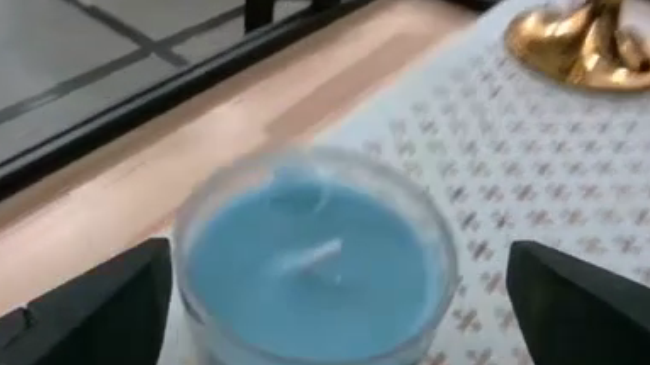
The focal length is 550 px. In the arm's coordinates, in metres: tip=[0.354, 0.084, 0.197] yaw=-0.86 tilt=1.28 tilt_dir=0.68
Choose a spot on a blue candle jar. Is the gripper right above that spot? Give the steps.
Blue candle jar: at (313, 284)
Spot straight below the gripper: (342, 273)
Gap right in the picture ≈ -0.007 m
Gap up in the picture ≈ -0.008 m
Picture right, in the arm's axes = (cos(yaw), sin(yaw)) = (cos(-0.86), sin(-0.86)) = (0.652, -0.758)
Picture up, in the arm's axes = (-sin(yaw), cos(yaw)) = (0.758, 0.652)
Move = gap right * picture right + gap up * picture up = -0.007 * (0.652, -0.758) + (-0.008) * (0.758, 0.652) = (-0.011, 0.000) m
Goal = tip + move = (0.354, 0.084) + (-0.011, 0.000) = (0.343, 0.084) m
Length of the move = sqrt((-0.011)^2 + 0.000^2) = 0.011 m
Lined up (within 0.02 m)? 0.011 < 0.02, so yes
